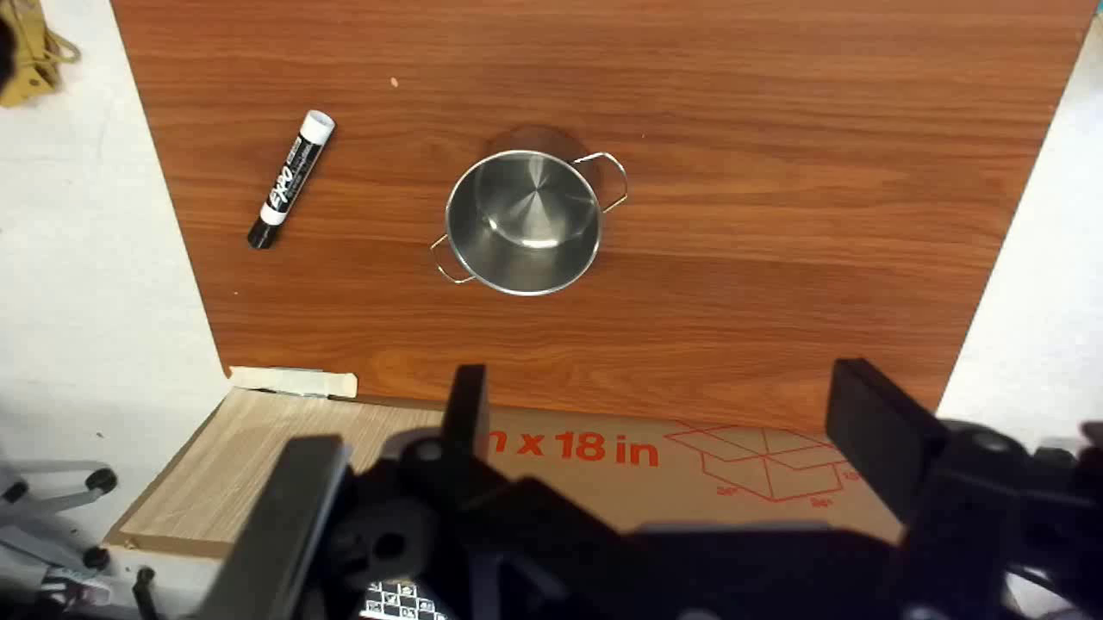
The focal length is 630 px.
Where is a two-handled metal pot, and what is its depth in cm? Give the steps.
Location: (526, 226)
Opposite edges: (526, 295), (531, 151)
Span in the image = sqrt((531 - 526)^2 + (295 - 151)^2) = 144 px
Real span: about 9.5 cm
Distance = focal length * real span / span in the image = 630 * 9.5 / 144 = 41.6 cm
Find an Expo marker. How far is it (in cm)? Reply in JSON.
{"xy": [292, 182], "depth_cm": 44.5}
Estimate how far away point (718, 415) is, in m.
0.52
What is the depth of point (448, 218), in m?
0.39
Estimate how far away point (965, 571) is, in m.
0.08
